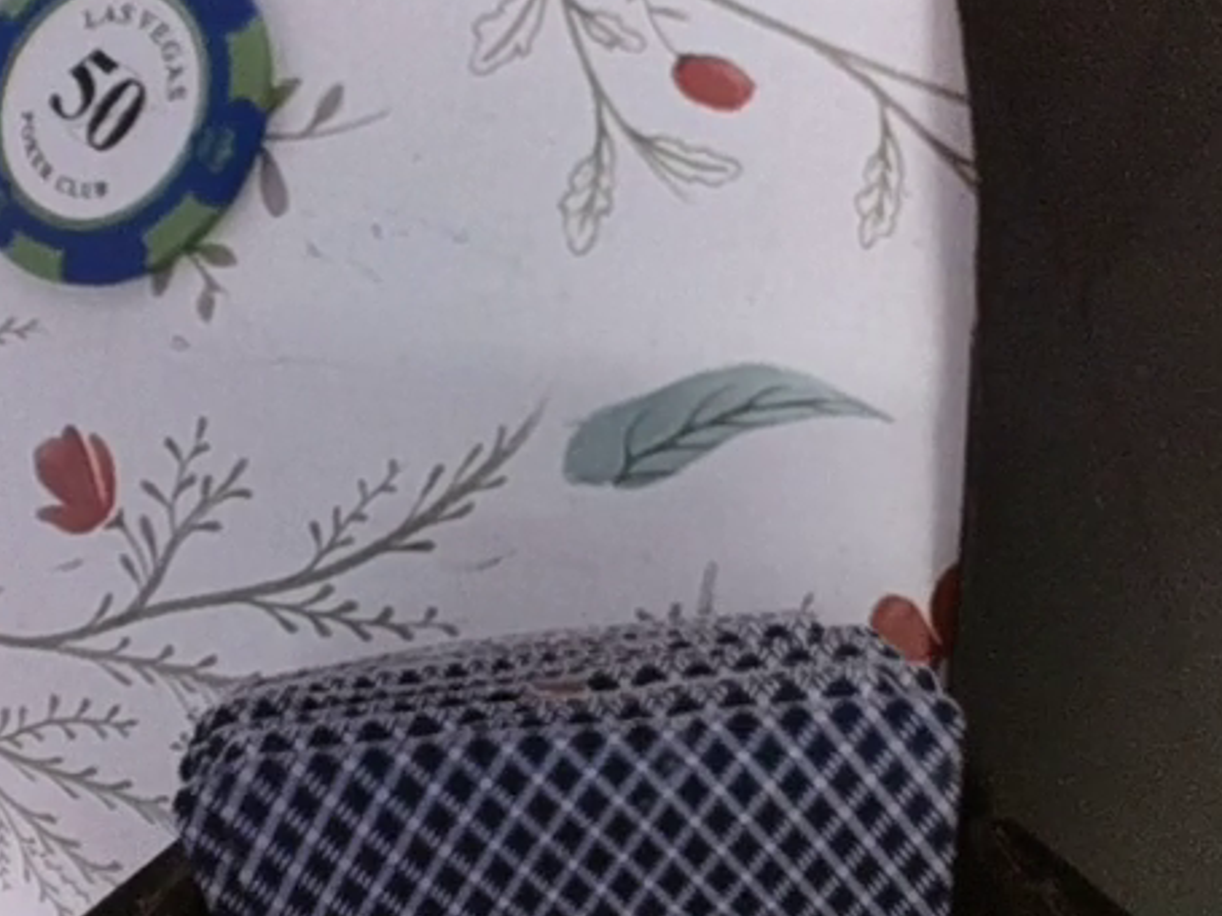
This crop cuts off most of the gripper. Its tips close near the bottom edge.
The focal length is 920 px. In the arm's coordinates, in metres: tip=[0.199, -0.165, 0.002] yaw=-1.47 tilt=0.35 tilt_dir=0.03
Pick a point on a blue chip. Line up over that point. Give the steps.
Blue chip: pixel (116, 92)
Spot straight below the gripper: (605, 880)
Error right in the image ~ -0.051 m
Error up in the image ~ 0.088 m
Image right, in the arm's axes = (cos(yaw), sin(yaw)) = (cos(-1.47), sin(-1.47)) = (0.101, -0.995)
Image up, in the arm's axes = (-sin(yaw), cos(yaw)) = (0.995, 0.101)
Move = error right * image right + error up * image up = -0.051 * (0.101, -0.995) + 0.088 * (0.995, 0.101) = (0.082, 0.060) m
New position = tip + move = (0.199, -0.165) + (0.082, 0.060) = (0.281, -0.105) m
Length of the move = sqrt(0.082**2 + 0.060**2) = 0.102 m
Lined up before moving (within 0.02 m)? 0.102 >= 0.02, so no
